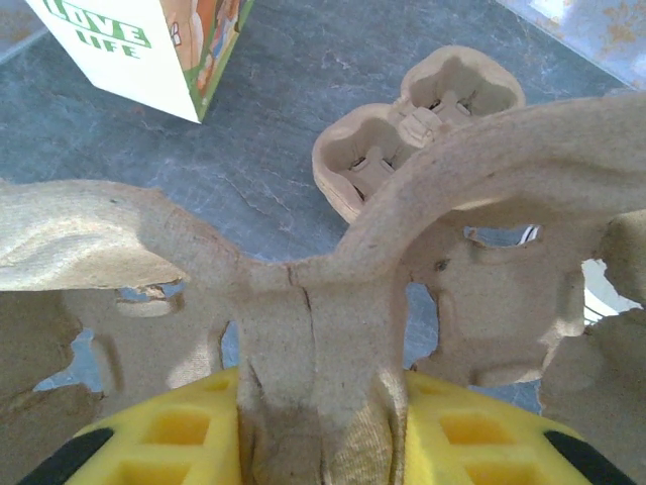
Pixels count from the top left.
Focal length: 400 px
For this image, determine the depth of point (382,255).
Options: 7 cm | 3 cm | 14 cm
7 cm
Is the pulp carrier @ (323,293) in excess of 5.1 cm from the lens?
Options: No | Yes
Yes
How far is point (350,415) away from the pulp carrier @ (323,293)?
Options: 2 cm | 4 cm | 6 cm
2 cm
